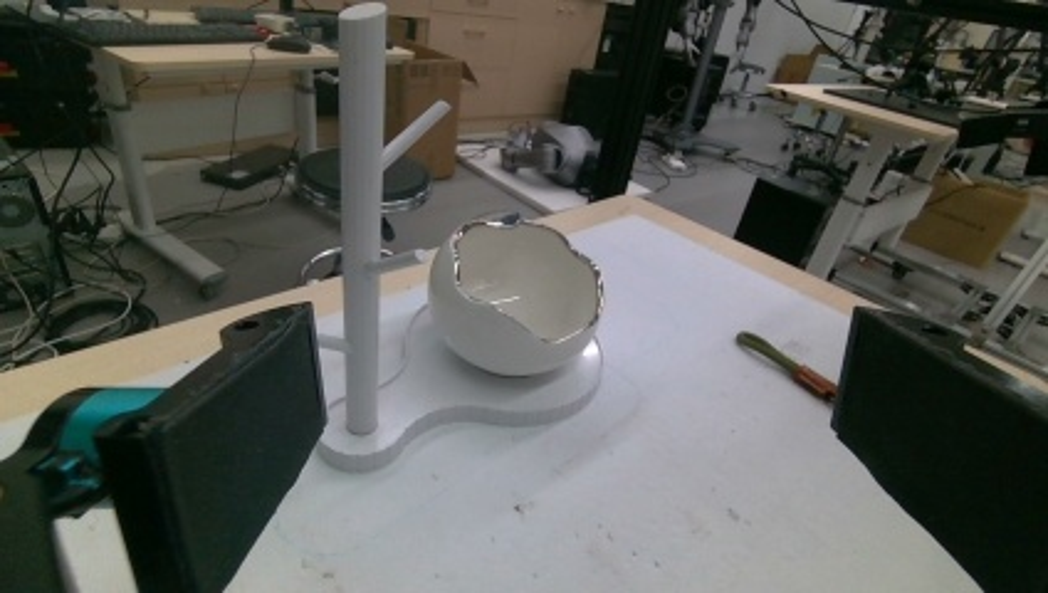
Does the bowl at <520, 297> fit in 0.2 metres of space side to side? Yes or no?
Yes
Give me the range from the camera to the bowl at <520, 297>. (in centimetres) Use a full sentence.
The depth of the bowl at <520, 297> is 45 centimetres.
